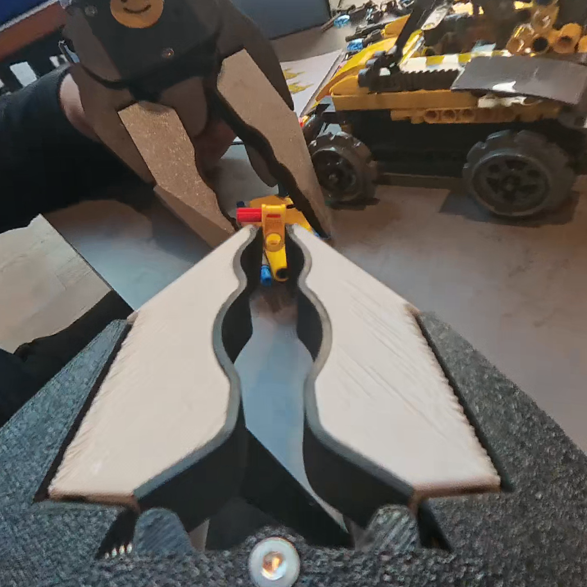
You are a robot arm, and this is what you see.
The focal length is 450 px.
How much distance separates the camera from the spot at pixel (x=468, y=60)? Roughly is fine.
0.17 meters

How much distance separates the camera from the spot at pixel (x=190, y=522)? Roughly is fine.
0.07 meters

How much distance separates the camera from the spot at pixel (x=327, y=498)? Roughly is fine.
0.08 meters

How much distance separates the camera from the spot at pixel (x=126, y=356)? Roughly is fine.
0.08 meters

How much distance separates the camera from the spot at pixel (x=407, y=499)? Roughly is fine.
0.07 meters

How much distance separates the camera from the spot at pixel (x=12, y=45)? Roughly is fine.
0.69 meters

